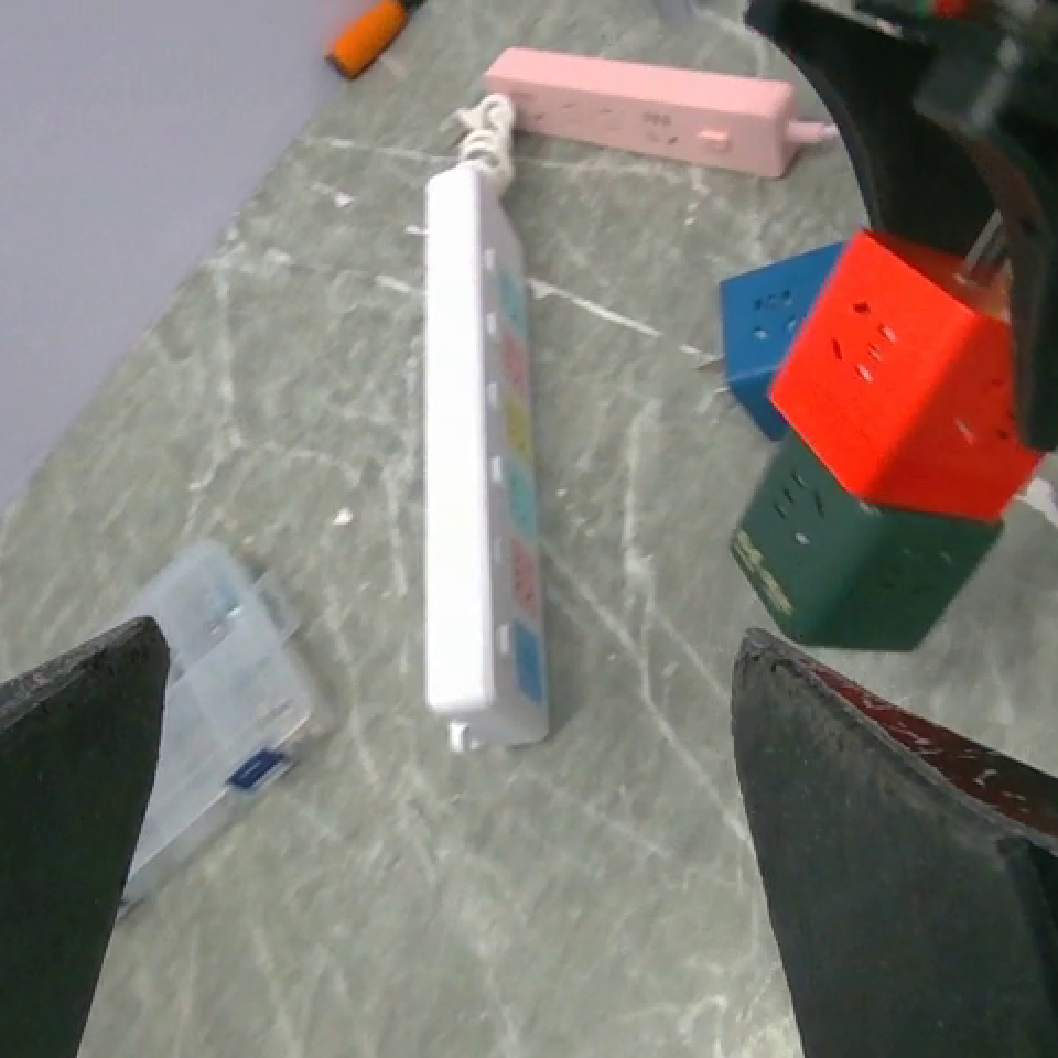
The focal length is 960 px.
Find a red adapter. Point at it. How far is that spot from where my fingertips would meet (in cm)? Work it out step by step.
Where the fingertips would meet: pixel (447, 647), depth ≈ 14.9 cm
Red adapter: pixel (895, 384), depth ≈ 25.6 cm
Ahead = object depth - fingertip depth = 25.6 - 14.9 = 10.7 cm
Right of the fingertips ≈ 11.7 cm
Down from the fingertips ≈ -5.8 cm
Straight-line distance = √(ahead² + right² + down²) = √(10.7² + 11.7² + (-5.8)²) = 16.9 cm
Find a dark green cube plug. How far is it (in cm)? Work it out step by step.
Pixel: (856, 567)
Edges: (744, 517), (949, 602)
Apparent size = √((949 - 744)² + (602 - 517)²) = 222 px
True size ≈ 6.9 cm
Depth = focal length · true size / apparent size = 960 · 6.9 / 222 = 29.8 cm
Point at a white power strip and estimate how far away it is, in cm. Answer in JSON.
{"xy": [486, 655], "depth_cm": 39.5}
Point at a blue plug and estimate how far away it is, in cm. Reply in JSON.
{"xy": [765, 298], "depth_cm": 42.3}
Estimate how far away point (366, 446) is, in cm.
57.4
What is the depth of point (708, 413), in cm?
48.3
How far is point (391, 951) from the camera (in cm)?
44.6
